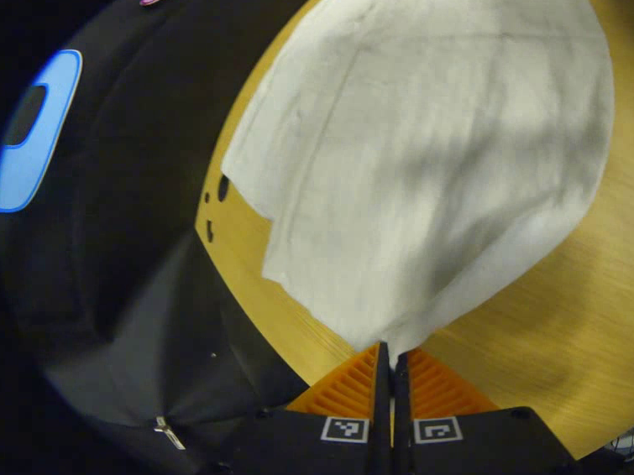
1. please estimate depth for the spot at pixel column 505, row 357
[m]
0.108
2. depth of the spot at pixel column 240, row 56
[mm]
405
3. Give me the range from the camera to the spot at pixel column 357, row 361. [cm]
11.5
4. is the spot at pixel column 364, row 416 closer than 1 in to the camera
No
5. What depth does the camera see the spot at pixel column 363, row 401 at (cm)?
8.2
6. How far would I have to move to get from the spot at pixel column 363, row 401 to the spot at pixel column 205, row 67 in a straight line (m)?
0.564
